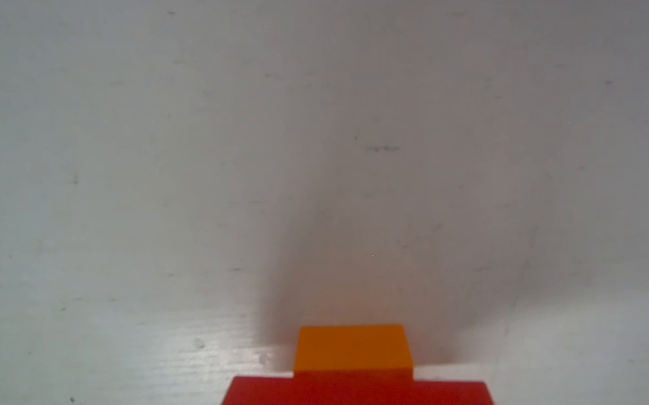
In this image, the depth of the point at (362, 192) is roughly 100 mm.
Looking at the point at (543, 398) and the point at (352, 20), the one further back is the point at (543, 398).
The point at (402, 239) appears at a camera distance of 103 mm.
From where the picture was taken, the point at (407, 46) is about 92 mm away.
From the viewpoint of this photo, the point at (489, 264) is 104 mm away.
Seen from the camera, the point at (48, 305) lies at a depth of 110 mm.
